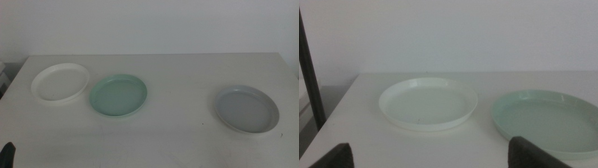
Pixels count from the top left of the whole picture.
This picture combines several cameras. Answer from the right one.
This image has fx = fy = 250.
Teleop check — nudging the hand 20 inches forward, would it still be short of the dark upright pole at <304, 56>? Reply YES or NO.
NO
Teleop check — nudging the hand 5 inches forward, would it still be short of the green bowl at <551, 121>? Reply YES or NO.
YES
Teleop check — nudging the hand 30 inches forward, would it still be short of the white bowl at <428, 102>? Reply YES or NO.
NO
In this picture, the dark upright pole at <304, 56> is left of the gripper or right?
left
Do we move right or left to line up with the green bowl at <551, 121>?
right
